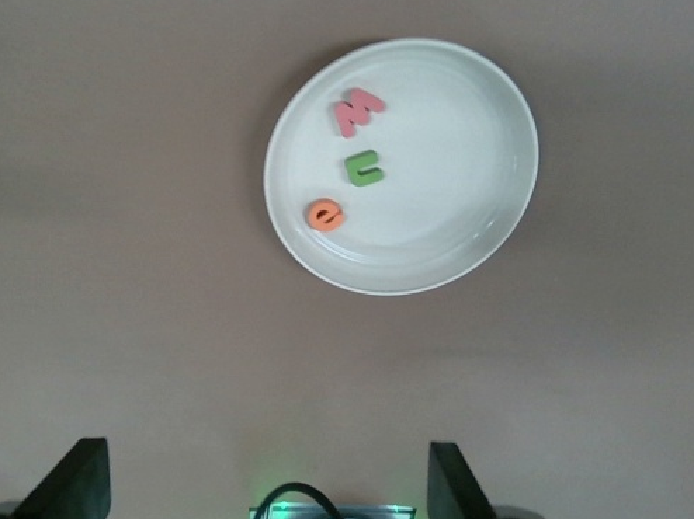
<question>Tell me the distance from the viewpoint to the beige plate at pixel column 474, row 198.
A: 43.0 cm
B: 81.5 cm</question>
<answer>A: 43.0 cm</answer>
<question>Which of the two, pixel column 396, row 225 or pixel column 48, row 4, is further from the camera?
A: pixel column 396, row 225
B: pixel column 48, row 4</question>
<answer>A: pixel column 396, row 225</answer>
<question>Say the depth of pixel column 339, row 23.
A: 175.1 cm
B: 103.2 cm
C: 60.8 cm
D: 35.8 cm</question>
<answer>D: 35.8 cm</answer>
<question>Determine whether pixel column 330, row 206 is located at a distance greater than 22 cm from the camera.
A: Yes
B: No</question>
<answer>A: Yes</answer>
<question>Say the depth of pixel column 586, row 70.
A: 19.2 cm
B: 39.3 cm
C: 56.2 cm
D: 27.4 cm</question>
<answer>B: 39.3 cm</answer>
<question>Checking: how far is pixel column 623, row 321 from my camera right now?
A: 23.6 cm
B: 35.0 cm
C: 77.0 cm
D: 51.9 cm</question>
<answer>D: 51.9 cm</answer>
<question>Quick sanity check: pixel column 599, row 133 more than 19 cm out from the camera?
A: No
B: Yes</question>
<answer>B: Yes</answer>
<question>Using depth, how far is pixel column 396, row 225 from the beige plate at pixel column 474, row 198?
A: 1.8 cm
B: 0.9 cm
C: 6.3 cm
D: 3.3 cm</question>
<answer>C: 6.3 cm</answer>
